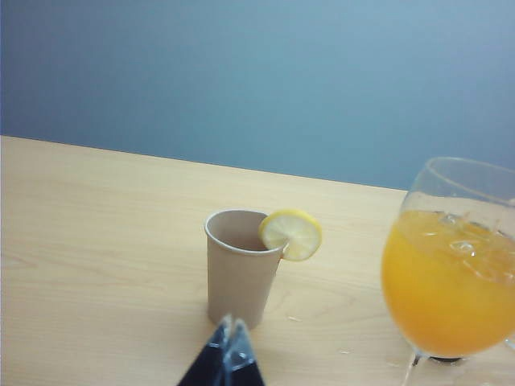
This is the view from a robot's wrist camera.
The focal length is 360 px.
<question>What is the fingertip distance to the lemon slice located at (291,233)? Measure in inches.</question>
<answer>8.5 inches, roughly.</answer>
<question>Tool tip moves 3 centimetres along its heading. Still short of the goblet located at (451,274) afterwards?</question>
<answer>Yes</answer>
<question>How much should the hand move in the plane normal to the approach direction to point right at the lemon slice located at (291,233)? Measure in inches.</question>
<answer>Move the gripper 1.2 inches to the right and 3.9 inches down.</answer>
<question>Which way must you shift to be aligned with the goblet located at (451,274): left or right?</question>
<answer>right</answer>
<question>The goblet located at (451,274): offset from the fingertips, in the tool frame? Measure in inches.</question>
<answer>The fingertips will meet the goblet located at (451,274) after a gripper-frame move of 3.7 inches to the right, 1.3 inches down and 2.5 inches forward.</answer>
